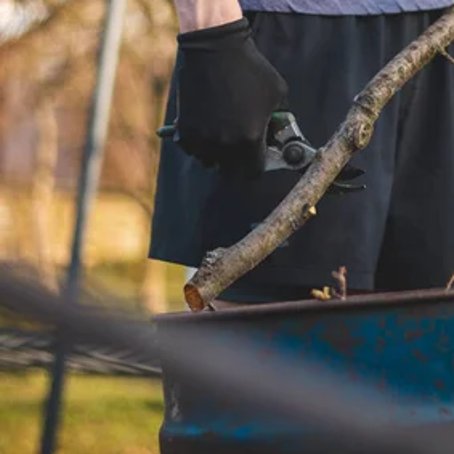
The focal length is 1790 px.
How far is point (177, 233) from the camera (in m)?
2.370
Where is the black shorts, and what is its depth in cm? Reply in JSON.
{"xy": [393, 166], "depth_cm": 245.9}
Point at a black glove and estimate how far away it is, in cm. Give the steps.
Pixel: (225, 98)
Opposite edges: (218, 28), (235, 174)
Apparent size = √((235 − 218)² + (174 − 28)²) = 147 px
Physical size ≈ 17.3 cm
Distance from the camera = focal length × physical size ÷ apparent size = 1790 × 17.3 ÷ 147 = 210.7 cm
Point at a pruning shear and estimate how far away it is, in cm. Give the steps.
Pixel: (289, 151)
Opposite edges: (166, 124), (361, 174)
Apparent size = √((361 − 166)² + (174 − 124)²) = 201 px
Physical size ≈ 24.1 cm
Distance from the camera = focal length × physical size ÷ apparent size = 1790 × 24.1 ÷ 201 = 214.6 cm
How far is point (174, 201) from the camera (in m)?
2.392
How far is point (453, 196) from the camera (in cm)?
249.3
